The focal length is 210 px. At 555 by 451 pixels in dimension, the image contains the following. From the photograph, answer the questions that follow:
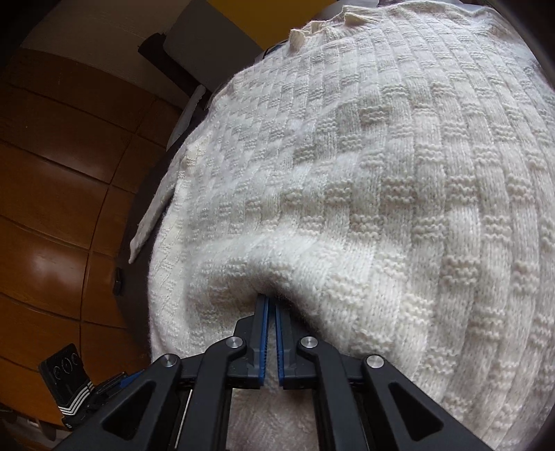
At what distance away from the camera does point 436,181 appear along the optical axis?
0.070 m

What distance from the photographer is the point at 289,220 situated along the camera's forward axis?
0.414 ft

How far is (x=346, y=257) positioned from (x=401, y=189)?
0.041 m

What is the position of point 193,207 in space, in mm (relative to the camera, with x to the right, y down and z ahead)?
(-84, -36, 214)

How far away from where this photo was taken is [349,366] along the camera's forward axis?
0.065 meters

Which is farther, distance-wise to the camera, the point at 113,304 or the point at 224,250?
the point at 113,304

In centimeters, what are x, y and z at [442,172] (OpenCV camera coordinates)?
(7.3, -3.0, 6.8)

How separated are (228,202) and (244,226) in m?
0.033

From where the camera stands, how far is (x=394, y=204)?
0.279 feet

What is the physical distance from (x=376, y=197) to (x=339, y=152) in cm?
4.0

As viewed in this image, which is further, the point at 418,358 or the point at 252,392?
the point at 252,392

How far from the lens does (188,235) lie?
0.204m

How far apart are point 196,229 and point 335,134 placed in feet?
0.483

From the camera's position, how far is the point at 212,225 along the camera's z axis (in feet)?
0.582

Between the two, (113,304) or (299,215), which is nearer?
(299,215)

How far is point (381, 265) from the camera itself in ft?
0.273

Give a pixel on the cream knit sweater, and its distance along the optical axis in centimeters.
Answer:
(364, 180), 9.5 centimeters

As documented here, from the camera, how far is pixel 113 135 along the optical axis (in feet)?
3.012
